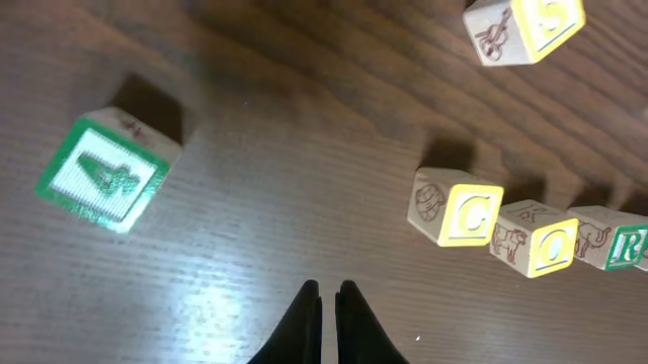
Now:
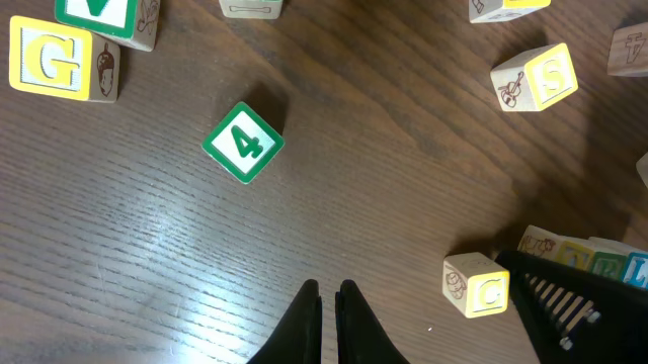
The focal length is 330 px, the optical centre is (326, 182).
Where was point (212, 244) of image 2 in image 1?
[120, 299]
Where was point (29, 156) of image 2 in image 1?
out of view
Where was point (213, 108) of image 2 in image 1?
[68, 122]
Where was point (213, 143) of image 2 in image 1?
[55, 185]
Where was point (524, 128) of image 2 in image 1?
[513, 85]
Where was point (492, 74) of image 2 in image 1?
[466, 16]
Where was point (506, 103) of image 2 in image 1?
[488, 55]
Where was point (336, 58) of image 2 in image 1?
[240, 21]
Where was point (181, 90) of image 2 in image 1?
[7, 102]
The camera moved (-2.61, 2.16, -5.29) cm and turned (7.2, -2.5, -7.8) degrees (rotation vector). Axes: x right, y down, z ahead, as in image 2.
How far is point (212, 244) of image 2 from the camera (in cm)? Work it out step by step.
Match in image 1: (120, 299)
Lens distortion: small
Corrected for the turn = (120, 299) rotated by (-7.2, 2.5, 7.8) degrees = (113, 314)
Parallax in x = 113 - 212 = -99 px
Pixels from centre = 113 - 326 = -213 px
Depth = (focal length * move right - pixels from centre * move ahead) / parallax = (330 * (-2.61) - (-213) * (-5.29)) / (-99) = (-861.3 - 1126.77) / (-99) = -1988.07 / (-99) = 20.1 cm
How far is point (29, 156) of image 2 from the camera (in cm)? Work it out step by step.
Match in image 1: out of view, so can't triangulate
Depth by eye ~ 16.9 cm
